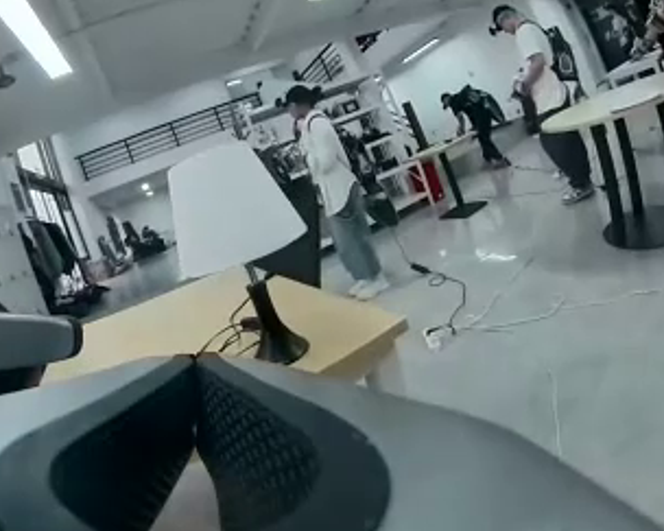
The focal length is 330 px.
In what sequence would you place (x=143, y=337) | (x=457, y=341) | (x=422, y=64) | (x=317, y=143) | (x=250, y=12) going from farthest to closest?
(x=422, y=64)
(x=250, y=12)
(x=317, y=143)
(x=457, y=341)
(x=143, y=337)

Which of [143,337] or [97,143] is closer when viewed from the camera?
[143,337]

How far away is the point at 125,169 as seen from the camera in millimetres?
3592

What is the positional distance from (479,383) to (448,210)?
9.212 ft

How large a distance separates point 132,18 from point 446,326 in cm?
347.7

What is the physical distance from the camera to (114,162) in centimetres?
352.9

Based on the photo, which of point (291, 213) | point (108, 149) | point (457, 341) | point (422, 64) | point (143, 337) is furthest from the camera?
point (422, 64)

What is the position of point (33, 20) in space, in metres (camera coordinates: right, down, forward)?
(-1.699, -1.495, 1.074)

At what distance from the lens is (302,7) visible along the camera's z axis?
3461mm

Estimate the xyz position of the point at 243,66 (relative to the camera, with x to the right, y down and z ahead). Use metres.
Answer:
(-1.001, -2.598, 3.742)

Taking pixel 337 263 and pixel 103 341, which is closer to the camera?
pixel 103 341

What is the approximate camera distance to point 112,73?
277.9 cm

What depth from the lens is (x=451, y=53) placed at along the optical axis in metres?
5.071

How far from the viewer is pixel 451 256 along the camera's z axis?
9.284 ft

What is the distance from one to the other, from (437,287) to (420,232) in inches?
54.23

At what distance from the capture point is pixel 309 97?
7.111 ft

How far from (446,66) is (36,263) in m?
7.056

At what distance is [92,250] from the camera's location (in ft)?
12.010

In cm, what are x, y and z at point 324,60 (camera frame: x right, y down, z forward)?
(8.1, -325.2, 484.1)

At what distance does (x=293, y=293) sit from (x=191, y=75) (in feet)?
12.934

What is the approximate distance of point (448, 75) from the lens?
17.165 feet

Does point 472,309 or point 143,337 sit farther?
point 472,309

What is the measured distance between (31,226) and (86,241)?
813 millimetres
